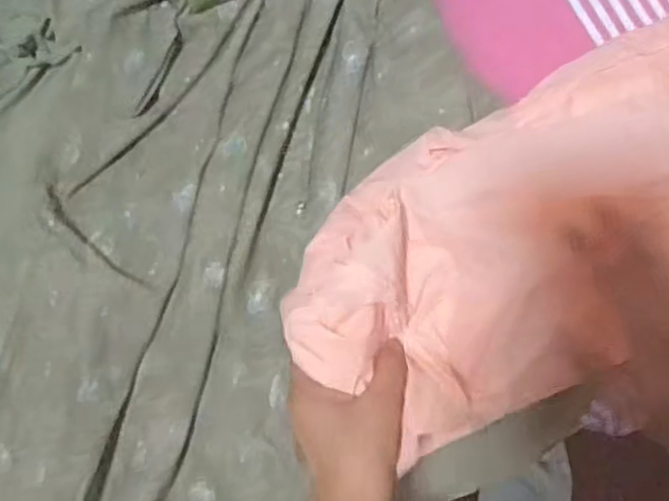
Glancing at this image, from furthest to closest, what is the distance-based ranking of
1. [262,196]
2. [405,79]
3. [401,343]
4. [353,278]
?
1. [262,196]
2. [405,79]
3. [401,343]
4. [353,278]

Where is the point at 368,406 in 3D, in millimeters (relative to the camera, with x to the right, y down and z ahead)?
(25, 96, 443)

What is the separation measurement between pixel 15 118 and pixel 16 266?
0.129 m

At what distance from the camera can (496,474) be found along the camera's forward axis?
63.9 centimetres

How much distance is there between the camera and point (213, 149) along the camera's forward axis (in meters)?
0.604

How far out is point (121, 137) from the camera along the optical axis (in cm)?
61.0

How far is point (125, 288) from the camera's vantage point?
24.46 inches

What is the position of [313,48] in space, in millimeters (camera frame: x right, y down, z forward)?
(-16, -172, 570)

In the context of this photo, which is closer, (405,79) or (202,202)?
(405,79)

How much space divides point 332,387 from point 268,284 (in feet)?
0.609

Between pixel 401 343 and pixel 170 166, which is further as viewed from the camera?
pixel 170 166

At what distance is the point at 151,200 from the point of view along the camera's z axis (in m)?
0.618

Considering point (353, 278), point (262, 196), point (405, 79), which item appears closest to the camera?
point (353, 278)

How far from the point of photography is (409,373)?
458 millimetres

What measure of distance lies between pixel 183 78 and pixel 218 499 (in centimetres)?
36.8

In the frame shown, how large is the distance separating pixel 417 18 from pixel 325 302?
0.240 metres

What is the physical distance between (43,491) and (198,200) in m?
0.256

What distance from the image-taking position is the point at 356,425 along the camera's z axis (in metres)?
0.437

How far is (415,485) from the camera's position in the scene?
0.631 m

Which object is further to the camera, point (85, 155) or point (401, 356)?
point (85, 155)

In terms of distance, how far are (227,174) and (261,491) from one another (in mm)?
279

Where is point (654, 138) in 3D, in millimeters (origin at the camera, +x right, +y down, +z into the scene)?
(218, -75, 425)

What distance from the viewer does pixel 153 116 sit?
59.8 centimetres
